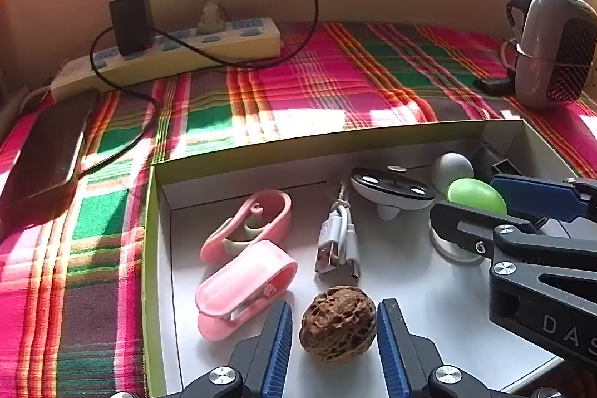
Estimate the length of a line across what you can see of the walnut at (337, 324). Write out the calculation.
True span ≈ 2.9 cm
Edge pixels: (337, 286), (337, 362)
Apparent span = 362 − 286 = 76 px
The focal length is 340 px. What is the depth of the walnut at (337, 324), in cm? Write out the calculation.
Depth = focal length × true span / apparent span = 340 × 2.9 / 76 = 13.0 cm
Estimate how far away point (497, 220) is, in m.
0.126
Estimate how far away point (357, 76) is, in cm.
30.3
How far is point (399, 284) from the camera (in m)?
0.161
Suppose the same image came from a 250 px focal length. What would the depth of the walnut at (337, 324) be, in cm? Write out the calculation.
Depth = focal length × true span / apparent span = 250 × 2.9 / 76 = 9.5 cm
